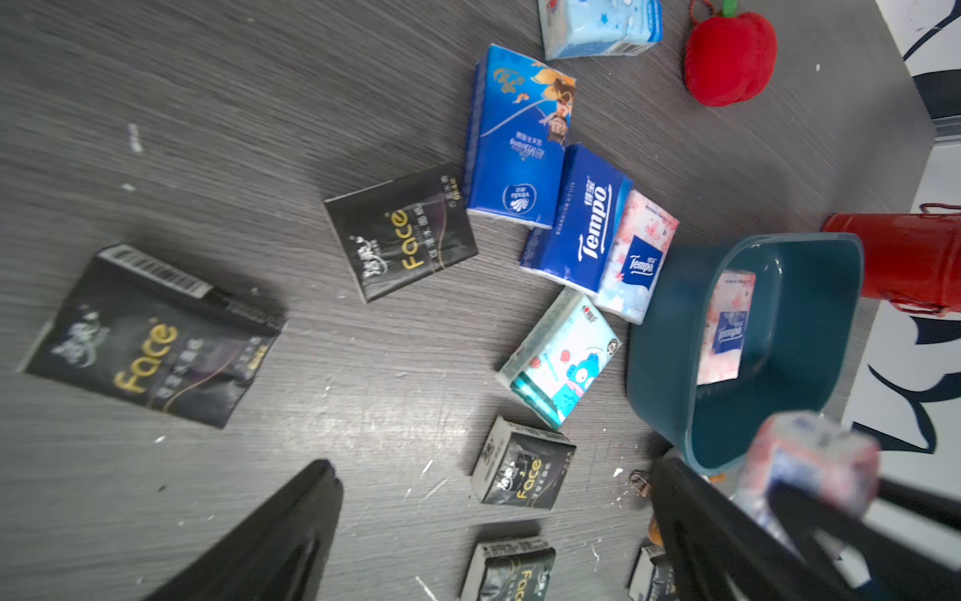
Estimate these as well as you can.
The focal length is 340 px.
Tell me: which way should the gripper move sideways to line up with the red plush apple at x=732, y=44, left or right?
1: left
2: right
2
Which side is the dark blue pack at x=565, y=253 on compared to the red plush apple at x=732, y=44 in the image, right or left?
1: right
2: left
2
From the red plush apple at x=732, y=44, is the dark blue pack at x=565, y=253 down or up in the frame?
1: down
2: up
1
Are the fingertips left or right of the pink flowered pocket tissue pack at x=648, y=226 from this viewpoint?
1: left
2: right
1
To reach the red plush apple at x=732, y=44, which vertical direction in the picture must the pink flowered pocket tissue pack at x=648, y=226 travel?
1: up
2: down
1
